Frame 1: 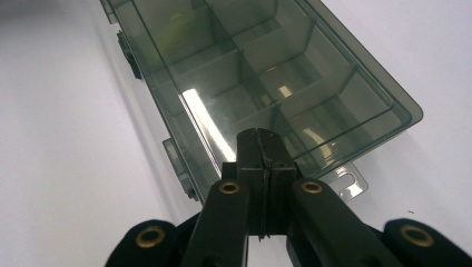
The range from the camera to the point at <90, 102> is 0.205 metres.
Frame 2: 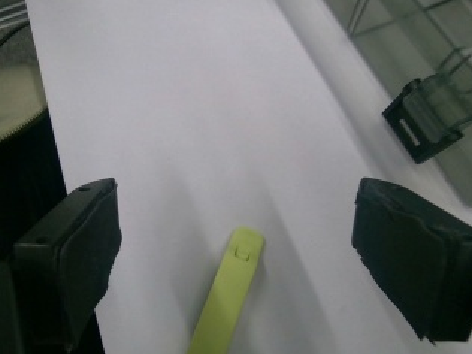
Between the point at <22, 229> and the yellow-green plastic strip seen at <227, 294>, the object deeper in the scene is the point at <22, 229>.
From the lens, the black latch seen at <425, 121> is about 0.125 metres away.
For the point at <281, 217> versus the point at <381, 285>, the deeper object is the point at <281, 217>.
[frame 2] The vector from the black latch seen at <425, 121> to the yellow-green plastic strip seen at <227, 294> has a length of 0.096 metres.
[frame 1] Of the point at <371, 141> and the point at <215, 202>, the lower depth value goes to the point at <215, 202>.
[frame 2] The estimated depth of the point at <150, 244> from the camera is 0.134 metres.
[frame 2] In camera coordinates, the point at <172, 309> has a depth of 0.126 metres.
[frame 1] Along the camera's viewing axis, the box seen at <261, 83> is 0.201 metres out.
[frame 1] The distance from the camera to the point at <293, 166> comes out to 0.079 metres.
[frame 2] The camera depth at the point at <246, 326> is 0.125 metres.
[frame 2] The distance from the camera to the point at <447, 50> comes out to 0.113 metres.
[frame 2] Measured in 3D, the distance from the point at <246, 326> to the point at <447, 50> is 0.119 metres.
